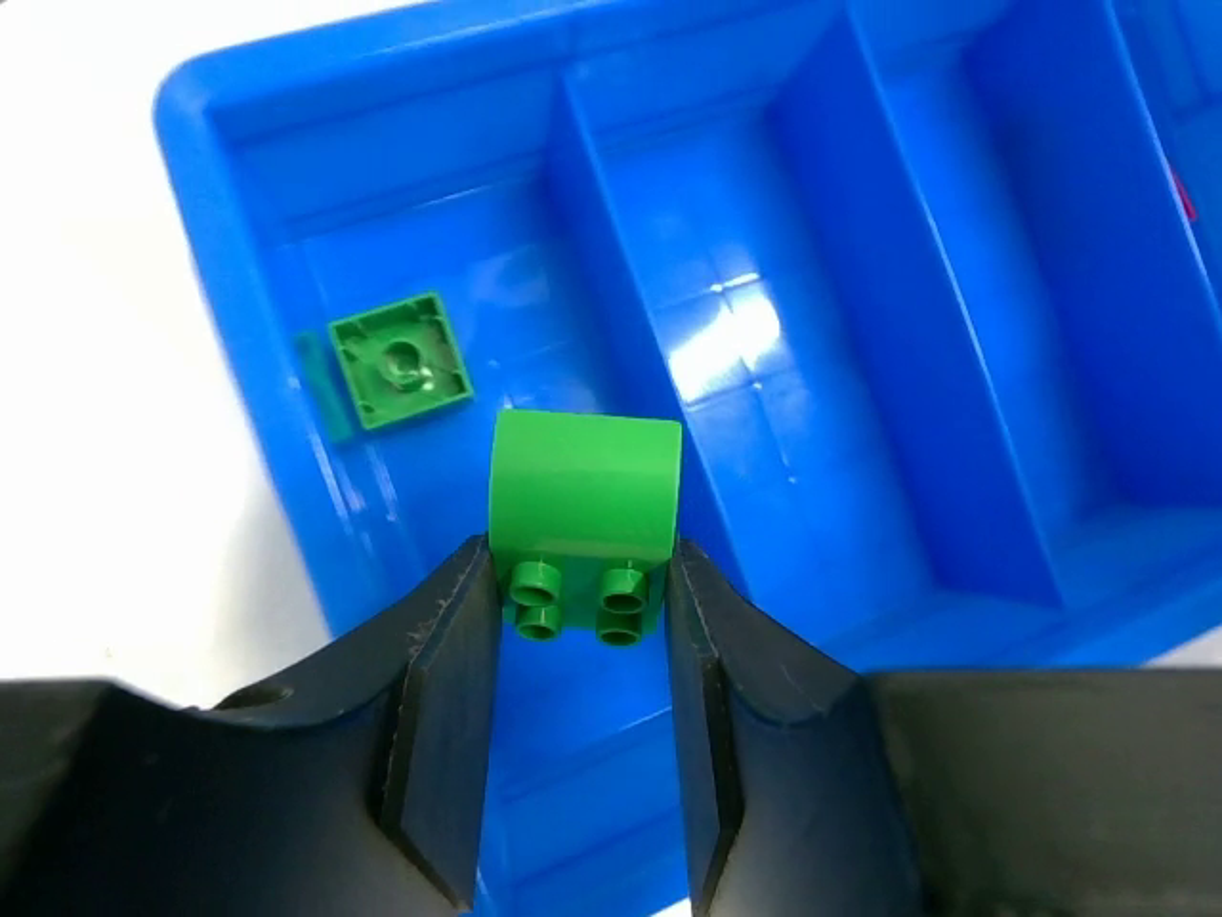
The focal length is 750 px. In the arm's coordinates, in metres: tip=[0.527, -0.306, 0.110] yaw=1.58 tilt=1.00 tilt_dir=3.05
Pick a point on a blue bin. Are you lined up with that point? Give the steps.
Blue bin: at (881, 243)
Going straight down, the gripper lands at: (584, 553)
Error right in the picture ≈ 0.096 m
Error up in the picture ≈ 0.091 m
Picture right, in the arm's axes = (cos(yaw), sin(yaw)) = (cos(1.58), sin(1.58)) = (-0.009, 1.000)
Picture up, in the arm's axes = (-sin(yaw), cos(yaw)) = (-1.000, -0.009)
Move = error right × picture right + error up × picture up = 0.096 × (-0.009, 1.000) + 0.091 × (-1.000, -0.009) = (-0.092, 0.095) m
Target = tip + move = (0.527, -0.306) + (-0.092, 0.095) = (0.435, -0.211) m
Length of the move = √((-0.092)² + 0.095²) = 0.132 m
Lined up (within 0.02 m)? 0.132 ≥ 0.02, so no
